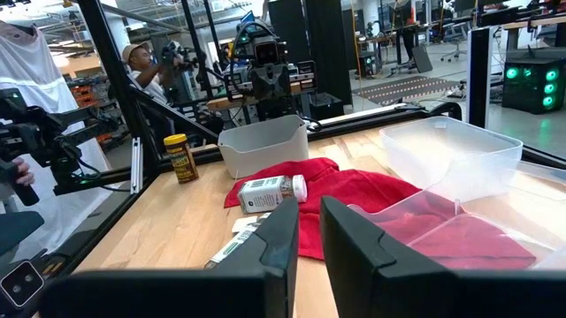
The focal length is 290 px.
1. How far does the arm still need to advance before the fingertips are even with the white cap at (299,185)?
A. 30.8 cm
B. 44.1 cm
A.
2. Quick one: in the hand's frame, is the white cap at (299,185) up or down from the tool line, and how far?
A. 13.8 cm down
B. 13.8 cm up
A.
